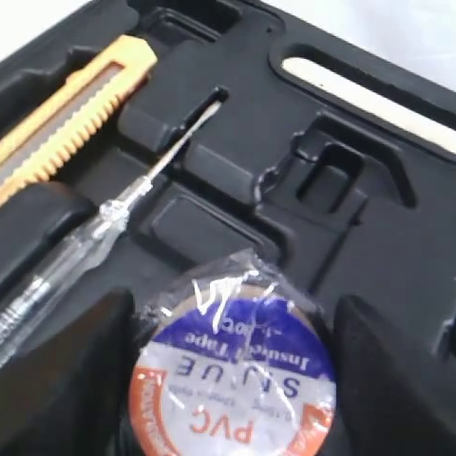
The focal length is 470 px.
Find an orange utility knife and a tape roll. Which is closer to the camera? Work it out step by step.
Orange utility knife: pixel (43, 133), depth ≈ 18.8 cm
Tape roll: pixel (235, 367), depth ≈ 10.4 cm
Comparison: 10.4 < 18.8
Answer: tape roll
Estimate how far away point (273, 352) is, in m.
0.106
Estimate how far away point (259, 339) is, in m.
0.107
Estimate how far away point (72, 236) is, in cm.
15.9
